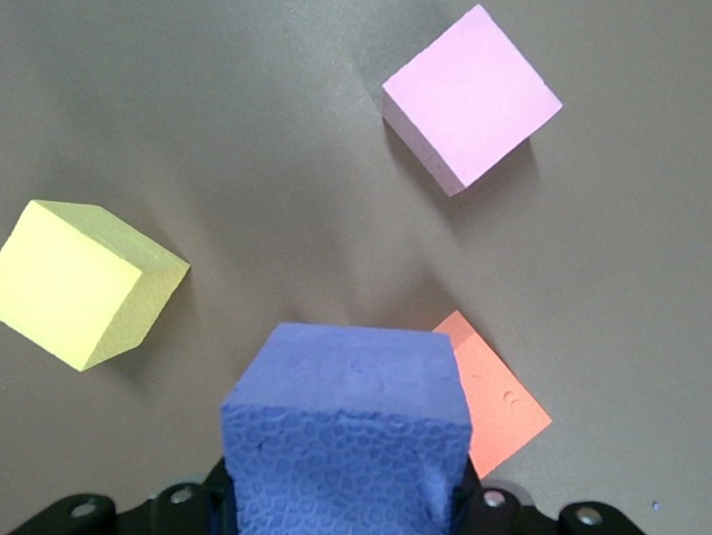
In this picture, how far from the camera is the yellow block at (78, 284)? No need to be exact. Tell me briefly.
Depth: 25 centimetres.
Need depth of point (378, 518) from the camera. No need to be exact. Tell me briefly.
Somewhere near 12 centimetres.
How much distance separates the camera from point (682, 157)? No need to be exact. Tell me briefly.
29 centimetres, roughly.
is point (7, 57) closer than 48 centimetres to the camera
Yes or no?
yes
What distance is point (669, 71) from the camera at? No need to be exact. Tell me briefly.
Somewhere near 28 centimetres.
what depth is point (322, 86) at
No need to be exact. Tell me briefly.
That's 30 centimetres.
